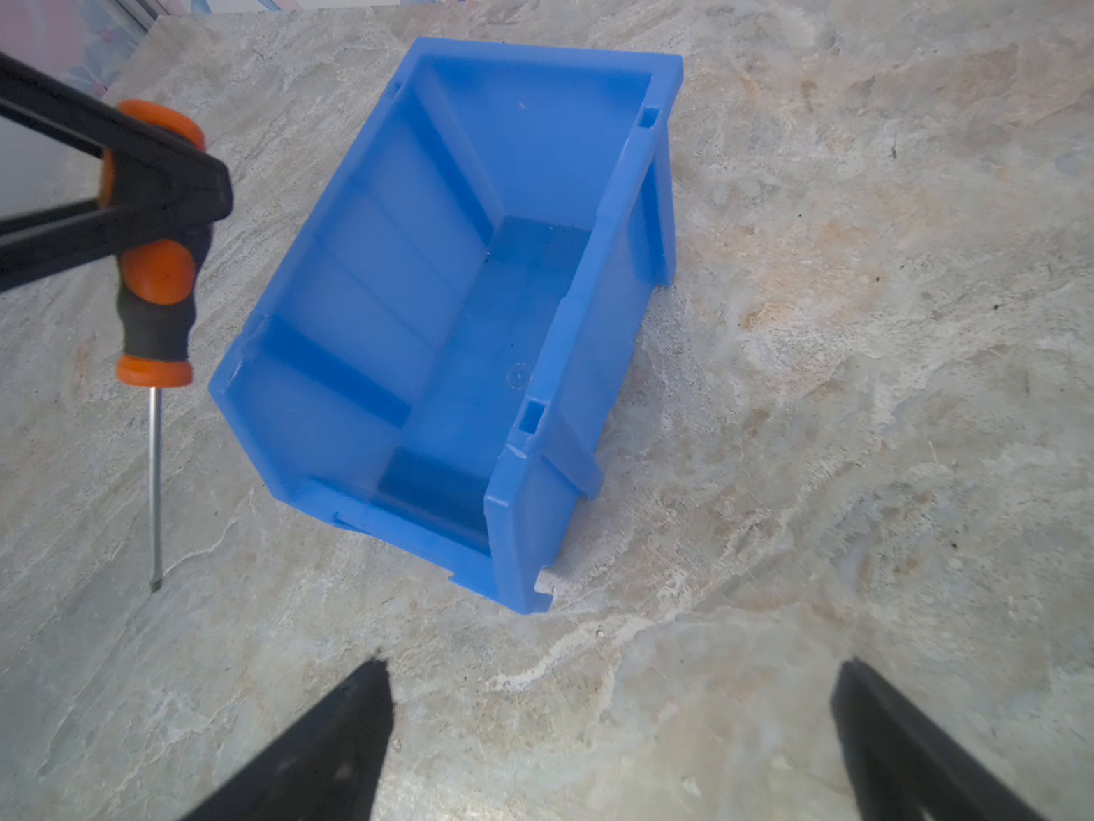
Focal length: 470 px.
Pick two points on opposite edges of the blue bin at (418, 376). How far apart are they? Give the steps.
Actual size ~ 24.3 cm
Edges: (363, 532), (571, 49)
Apparent size = sqrt((571 - 363)**2 + (532 - 49)**2) = 526 px
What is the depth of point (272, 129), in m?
0.44
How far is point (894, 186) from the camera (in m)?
0.30
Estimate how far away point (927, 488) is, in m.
0.24
